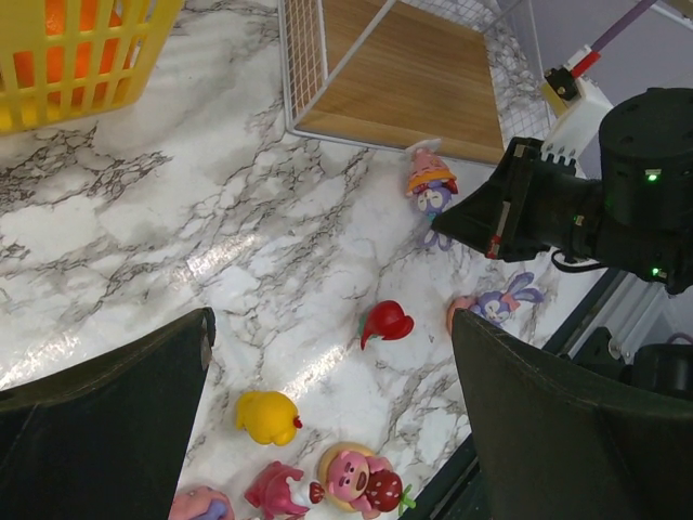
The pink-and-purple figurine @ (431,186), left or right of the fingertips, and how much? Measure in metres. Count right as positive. 0.089
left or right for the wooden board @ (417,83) right
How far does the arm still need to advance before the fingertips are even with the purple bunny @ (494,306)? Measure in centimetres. 16.7
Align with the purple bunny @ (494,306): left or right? right
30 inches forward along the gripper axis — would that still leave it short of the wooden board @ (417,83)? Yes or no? No.
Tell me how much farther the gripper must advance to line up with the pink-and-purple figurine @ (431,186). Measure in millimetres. 250
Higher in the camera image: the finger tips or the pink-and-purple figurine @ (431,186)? The pink-and-purple figurine @ (431,186).
